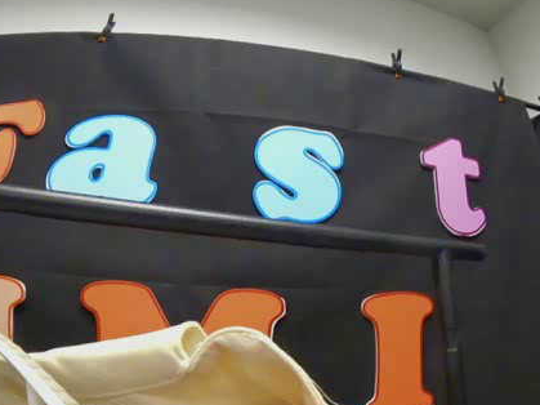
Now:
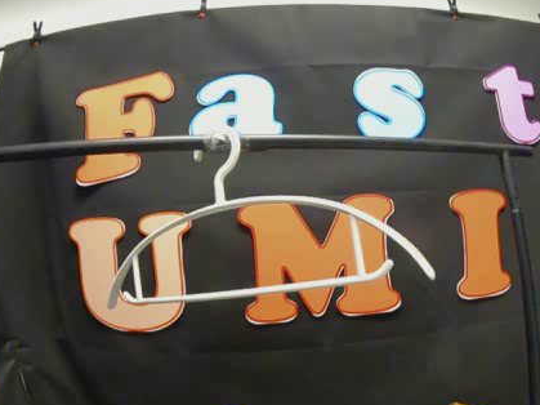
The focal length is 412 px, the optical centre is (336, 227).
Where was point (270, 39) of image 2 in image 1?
[169, 76]
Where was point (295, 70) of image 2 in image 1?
[189, 117]
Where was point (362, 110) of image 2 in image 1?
[262, 177]
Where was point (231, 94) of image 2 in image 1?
[105, 138]
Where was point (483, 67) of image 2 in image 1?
[422, 138]
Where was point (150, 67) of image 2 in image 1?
[27, 93]
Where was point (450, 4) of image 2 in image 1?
[393, 59]
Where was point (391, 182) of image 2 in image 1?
[287, 275]
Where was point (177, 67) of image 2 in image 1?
[56, 97]
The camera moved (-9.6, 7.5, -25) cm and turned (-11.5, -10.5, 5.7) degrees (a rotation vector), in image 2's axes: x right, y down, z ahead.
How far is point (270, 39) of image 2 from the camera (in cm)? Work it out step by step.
In image 1: (169, 76)
Lens distortion: too large to triangulate
Estimated depth ~ 111.0 cm
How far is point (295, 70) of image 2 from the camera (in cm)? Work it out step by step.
In image 1: (189, 117)
Lens distortion: too large to triangulate
Estimated depth ~ 109.7 cm
